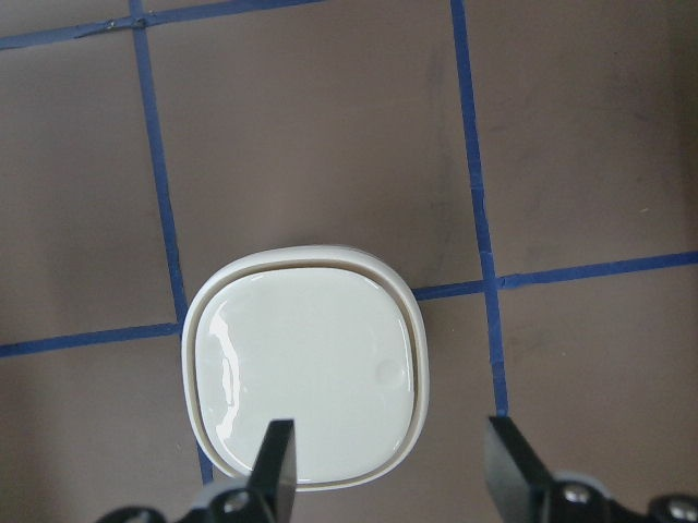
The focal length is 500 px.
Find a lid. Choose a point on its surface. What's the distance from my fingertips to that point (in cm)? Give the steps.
Where the fingertips would meet: at (389, 447), depth ≈ 16.0 cm
Lid: at (305, 369), depth ≈ 26.6 cm
Ahead = object depth - fingertip depth = 26.6 - 16.0 = 10.6 cm
Right of the fingertips ≈ -3.7 cm
Down from the fingertips ≈ -0.1 cm
Distance = √(ahead² + right² + down²) = √(10.6² + (-3.7)² + (-0.1)²) = 11.2 cm
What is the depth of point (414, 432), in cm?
26.9
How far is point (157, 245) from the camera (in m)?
0.395
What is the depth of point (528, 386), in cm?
40.2
